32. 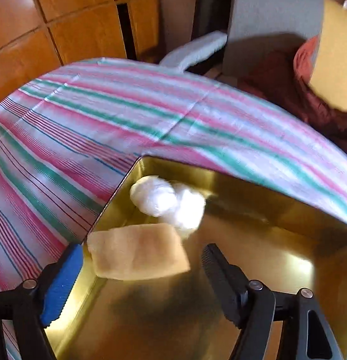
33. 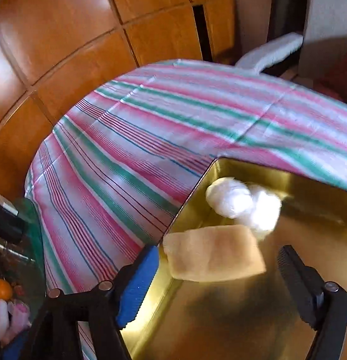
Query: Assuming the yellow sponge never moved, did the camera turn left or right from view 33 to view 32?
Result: Right.
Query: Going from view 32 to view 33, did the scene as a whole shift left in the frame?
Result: No.
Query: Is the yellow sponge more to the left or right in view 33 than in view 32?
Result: Right.
